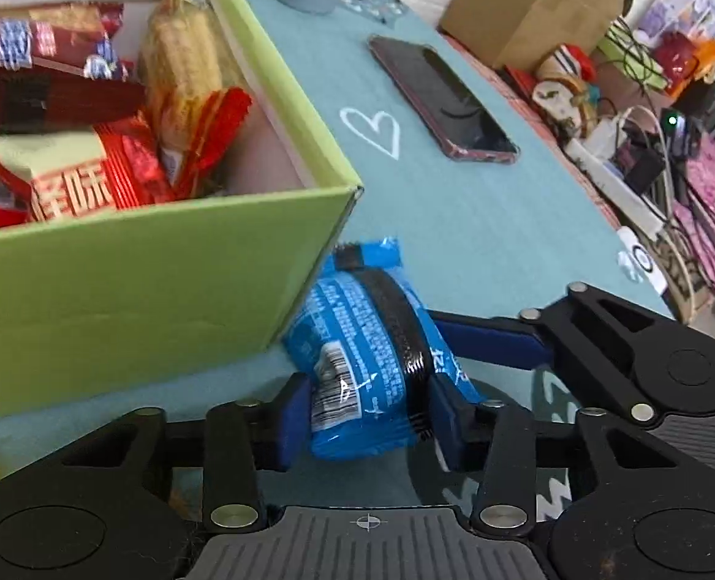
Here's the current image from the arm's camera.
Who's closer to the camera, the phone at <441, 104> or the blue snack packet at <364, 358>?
the blue snack packet
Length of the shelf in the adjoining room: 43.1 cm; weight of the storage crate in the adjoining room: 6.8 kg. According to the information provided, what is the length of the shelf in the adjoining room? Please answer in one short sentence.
The stated length of the shelf is 43.1 cm.
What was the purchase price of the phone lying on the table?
The purchase price of the phone cannot be determined from the photo.
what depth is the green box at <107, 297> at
9.5 centimetres
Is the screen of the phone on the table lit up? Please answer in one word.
No
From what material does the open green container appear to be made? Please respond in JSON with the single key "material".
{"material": "cardboard"}
